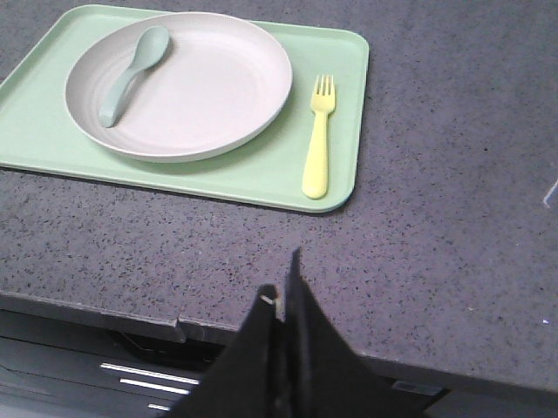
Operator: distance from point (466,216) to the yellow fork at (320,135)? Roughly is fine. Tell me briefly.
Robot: A straight line from point (466,216) to the yellow fork at (320,135) would be 146 millimeters long.
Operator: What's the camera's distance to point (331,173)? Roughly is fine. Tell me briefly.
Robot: Looking through the camera, point (331,173) is about 387 millimeters away.
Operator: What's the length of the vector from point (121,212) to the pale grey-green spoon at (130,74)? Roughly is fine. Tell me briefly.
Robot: The Euclidean distance from point (121,212) to the pale grey-green spoon at (130,74) measures 165 millimeters.
